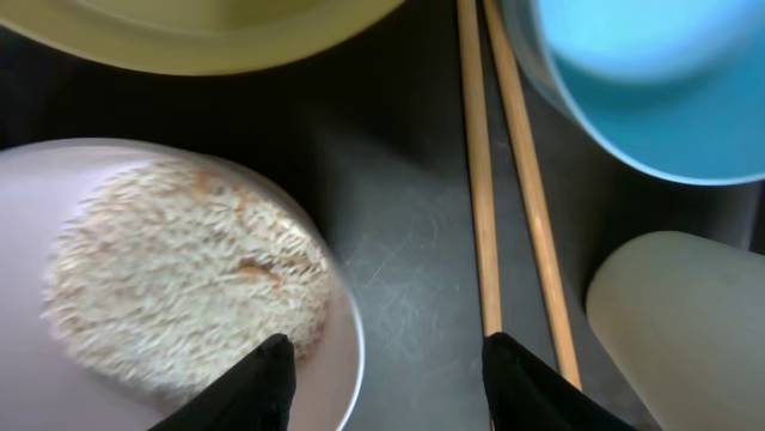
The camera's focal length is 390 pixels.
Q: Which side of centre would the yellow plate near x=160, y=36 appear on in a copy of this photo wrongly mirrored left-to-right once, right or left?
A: right
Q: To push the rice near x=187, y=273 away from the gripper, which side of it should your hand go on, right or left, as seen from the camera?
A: right
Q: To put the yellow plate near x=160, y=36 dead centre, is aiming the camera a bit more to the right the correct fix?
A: no
